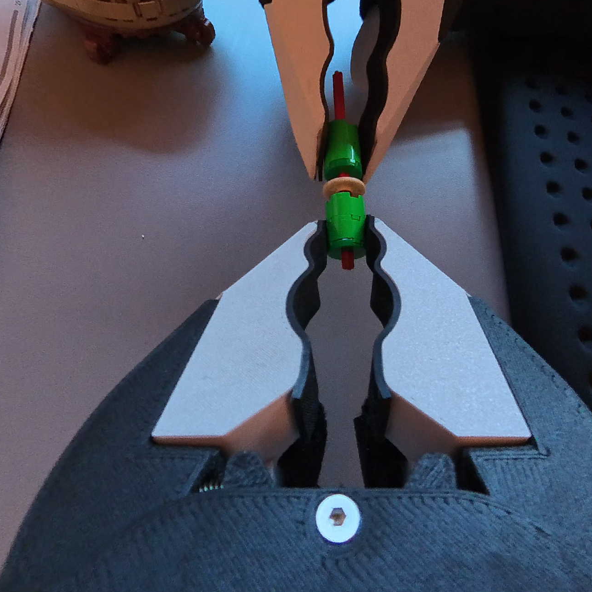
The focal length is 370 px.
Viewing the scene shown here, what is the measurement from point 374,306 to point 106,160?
0.168m

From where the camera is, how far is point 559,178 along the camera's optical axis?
191 millimetres

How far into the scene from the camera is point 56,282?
7.11 inches

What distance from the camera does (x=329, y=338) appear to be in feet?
0.586

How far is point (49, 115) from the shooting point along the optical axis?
20.8 cm

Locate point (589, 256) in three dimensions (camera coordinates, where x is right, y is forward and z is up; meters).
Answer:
(0.159, 0.176, 0.021)

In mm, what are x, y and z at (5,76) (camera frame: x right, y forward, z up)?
(-152, 213, 119)

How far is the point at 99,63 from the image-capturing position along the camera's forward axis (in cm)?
22.1

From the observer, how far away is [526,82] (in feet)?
0.716

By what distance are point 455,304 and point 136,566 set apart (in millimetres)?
76

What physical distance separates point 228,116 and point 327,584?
22.3 centimetres

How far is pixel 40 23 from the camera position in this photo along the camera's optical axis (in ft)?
0.744

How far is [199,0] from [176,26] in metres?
0.025

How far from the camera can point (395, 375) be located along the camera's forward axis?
0.244ft

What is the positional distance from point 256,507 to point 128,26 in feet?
0.755

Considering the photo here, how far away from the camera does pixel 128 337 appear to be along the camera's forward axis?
17.5cm

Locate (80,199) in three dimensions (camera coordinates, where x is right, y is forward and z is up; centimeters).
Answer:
(-10.2, 19.4, 4.9)
